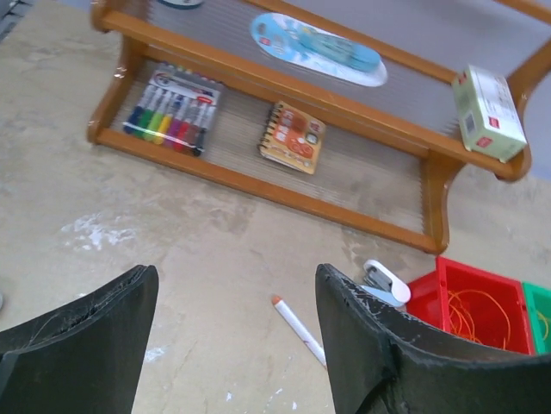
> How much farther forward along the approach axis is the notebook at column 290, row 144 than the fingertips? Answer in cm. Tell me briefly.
Approx. 33.9 centimeters.
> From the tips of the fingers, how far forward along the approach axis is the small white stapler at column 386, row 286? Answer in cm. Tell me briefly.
Around 16.2 centimeters forward.
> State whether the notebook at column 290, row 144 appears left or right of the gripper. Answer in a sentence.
I'd say right.
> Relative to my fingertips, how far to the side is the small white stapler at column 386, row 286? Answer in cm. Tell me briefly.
About 17.5 centimeters to the right.
